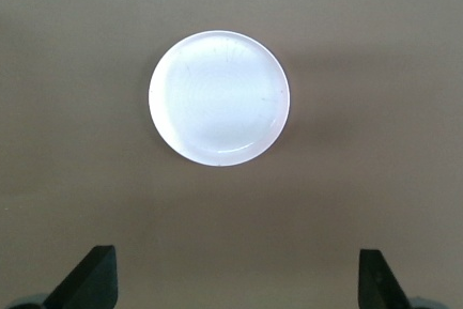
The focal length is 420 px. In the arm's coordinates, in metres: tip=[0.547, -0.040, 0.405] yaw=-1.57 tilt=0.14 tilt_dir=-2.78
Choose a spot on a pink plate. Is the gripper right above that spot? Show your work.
Pink plate: pixel (220, 98)
Spot straight below the gripper: (243, 78)
Offset right in the picture ~ -0.031 m
Offset up in the picture ~ -0.027 m
Picture right, in the arm's axes = (cos(yaw), sin(yaw)) = (cos(-1.57), sin(-1.57)) = (0.001, -1.000)
Picture up, in the arm's axes = (-sin(yaw), cos(yaw)) = (1.000, 0.001)
Move = offset right * picture right + offset up * picture up = -0.031 * (0.001, -1.000) + (-0.027) * (1.000, 0.001) = (-0.027, 0.031) m
New position = tip + move = (0.547, -0.040) + (-0.027, 0.031) = (0.520, -0.009) m
Length of the move = sqrt((-0.027)**2 + 0.031**2) = 0.041 m
Lined up (within 0.02 m)? 0.041 >= 0.02, so no
